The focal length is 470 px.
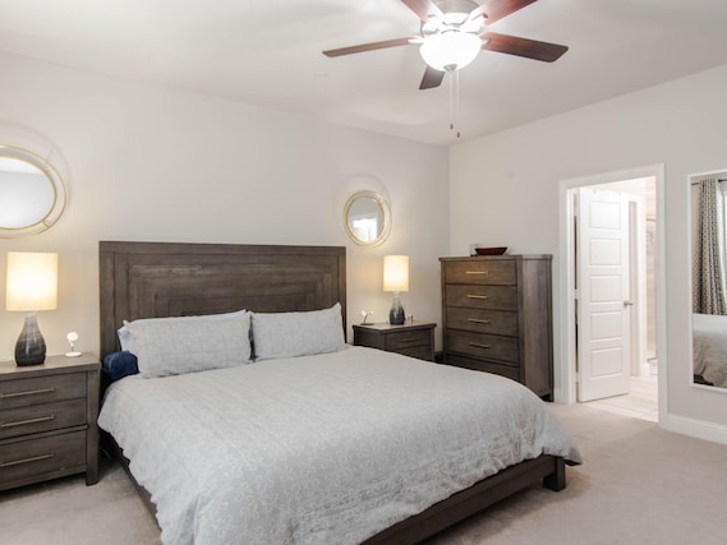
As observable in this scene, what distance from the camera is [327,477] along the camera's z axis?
67.3 inches

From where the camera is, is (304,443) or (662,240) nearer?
(304,443)

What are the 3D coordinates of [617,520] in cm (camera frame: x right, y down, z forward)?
(126, 122, 233)

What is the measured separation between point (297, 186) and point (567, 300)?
8.76 feet

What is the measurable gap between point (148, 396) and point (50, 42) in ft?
7.26

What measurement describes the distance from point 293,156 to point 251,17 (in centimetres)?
165

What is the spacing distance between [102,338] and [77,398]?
58cm

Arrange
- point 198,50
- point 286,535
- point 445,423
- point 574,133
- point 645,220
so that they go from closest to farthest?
point 286,535 < point 445,423 < point 198,50 < point 574,133 < point 645,220

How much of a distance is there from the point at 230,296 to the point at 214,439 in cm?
200

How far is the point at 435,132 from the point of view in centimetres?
474

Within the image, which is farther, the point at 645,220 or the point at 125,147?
the point at 645,220

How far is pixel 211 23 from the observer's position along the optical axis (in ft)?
8.51

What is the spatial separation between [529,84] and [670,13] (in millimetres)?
1065

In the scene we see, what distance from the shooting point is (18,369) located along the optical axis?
2598 mm

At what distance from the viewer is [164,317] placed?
342 cm

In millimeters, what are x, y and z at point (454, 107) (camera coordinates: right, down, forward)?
(779, -1417, 4030)

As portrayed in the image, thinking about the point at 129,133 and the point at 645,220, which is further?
the point at 645,220

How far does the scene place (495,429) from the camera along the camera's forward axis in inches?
90.5

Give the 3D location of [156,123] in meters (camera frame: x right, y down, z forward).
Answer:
(-1.55, -1.12, 3.47)

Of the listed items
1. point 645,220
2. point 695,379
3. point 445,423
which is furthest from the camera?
point 645,220

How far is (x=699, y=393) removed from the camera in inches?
137

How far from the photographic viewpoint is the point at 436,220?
5.23 meters

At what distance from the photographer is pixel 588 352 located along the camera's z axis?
4.41 m
